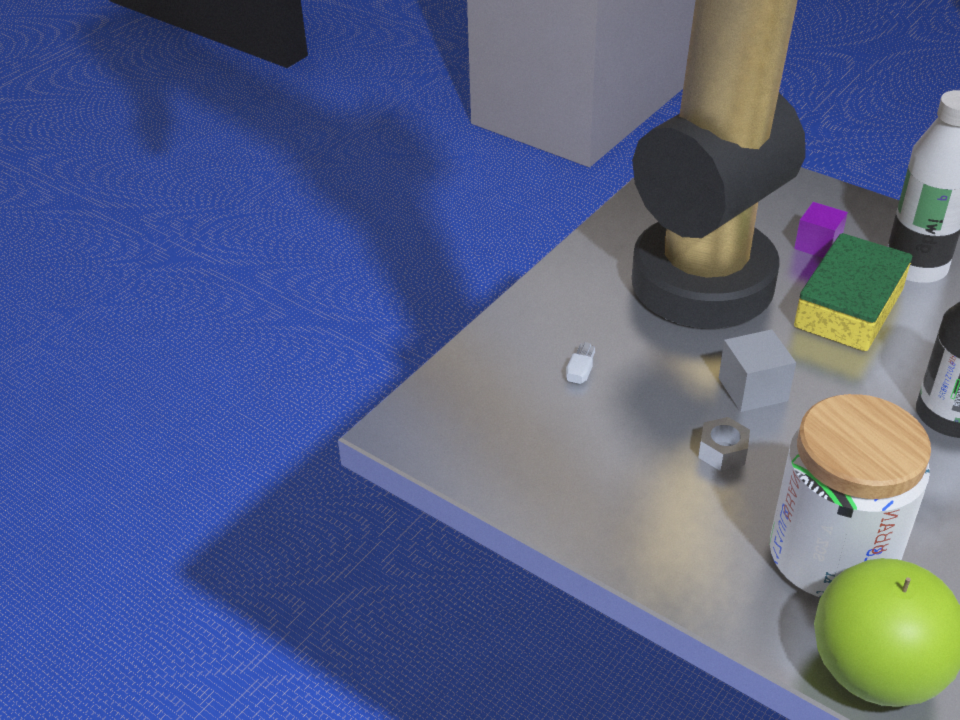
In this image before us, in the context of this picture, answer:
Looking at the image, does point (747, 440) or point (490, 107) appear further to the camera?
point (490, 107)

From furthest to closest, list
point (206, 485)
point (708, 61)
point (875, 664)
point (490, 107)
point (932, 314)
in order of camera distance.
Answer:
point (490, 107)
point (206, 485)
point (932, 314)
point (708, 61)
point (875, 664)

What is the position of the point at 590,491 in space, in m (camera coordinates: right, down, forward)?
(0.075, 0.090, 0.809)

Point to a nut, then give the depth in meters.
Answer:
(727, 435), 0.835 meters

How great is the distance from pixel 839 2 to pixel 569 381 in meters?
2.223

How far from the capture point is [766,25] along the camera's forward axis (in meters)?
0.777

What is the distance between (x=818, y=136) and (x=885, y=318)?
1532 millimetres

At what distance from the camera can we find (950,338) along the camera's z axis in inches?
31.34

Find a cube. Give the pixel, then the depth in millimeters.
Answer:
(756, 370), 838 millimeters

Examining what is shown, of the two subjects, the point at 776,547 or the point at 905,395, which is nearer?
the point at 776,547

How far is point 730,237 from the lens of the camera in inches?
35.33

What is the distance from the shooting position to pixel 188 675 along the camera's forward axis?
147.6 centimetres

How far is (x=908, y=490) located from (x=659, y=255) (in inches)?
12.93

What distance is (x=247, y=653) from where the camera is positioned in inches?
58.98

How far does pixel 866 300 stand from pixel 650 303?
16.3 cm

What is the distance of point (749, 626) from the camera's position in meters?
0.725

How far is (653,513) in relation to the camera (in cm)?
79.3

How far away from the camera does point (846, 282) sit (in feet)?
2.995

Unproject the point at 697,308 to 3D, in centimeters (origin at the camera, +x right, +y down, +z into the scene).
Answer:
(16.7, -4.0, 91.4)
